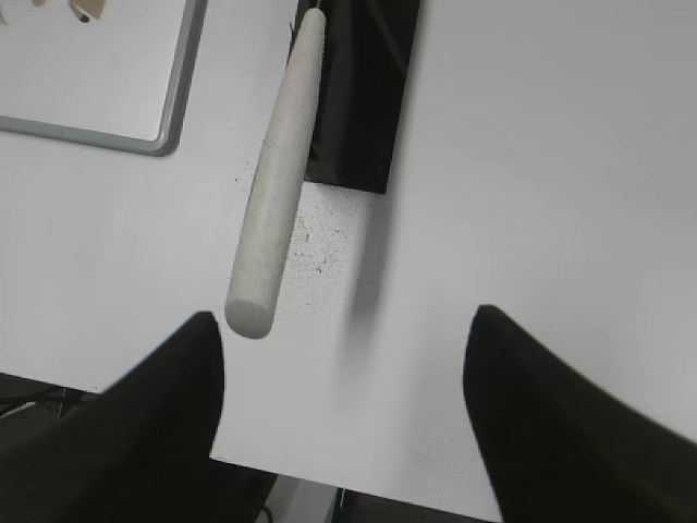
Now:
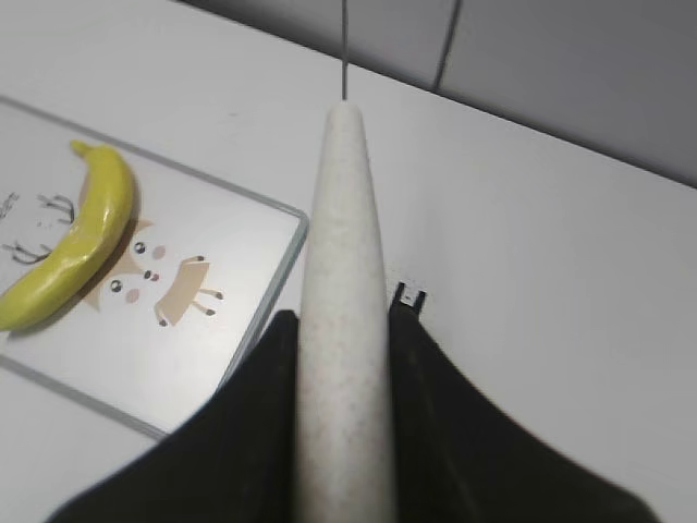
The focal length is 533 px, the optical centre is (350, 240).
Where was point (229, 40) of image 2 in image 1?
out of view
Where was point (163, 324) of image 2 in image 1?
[85, 19]
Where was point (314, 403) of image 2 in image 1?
moved
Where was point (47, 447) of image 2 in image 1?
[6, 184]
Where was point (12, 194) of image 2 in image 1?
out of view
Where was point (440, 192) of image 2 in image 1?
out of view
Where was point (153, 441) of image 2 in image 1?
[120, 151]
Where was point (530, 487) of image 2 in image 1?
on the gripper
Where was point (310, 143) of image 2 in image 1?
out of view
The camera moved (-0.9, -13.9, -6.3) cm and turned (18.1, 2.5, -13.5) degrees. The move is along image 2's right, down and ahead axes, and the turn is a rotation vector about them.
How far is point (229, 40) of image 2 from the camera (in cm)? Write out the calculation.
Match in image 1: out of view, so can't triangulate
Depth by eye: about 56.6 cm
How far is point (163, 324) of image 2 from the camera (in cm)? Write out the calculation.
Match in image 1: (85, 19)
Lens distortion: small
Without the rotation = (85, 19) rotated by (-18.1, -2.5, 13.5) degrees = (117, 142)
Shift in y = 142 - 324 = -182 px
Pixels from centre = 142 - 240 = -98 px
Depth = (focal length * move down - pixels from centre * move ahead) / shift = (533 * (-13.9) - (-98) * (-6.3)) / (-182) = (-7408.7 - 617.4) / (-182) = -8026.1 / (-182) = 44.1 cm
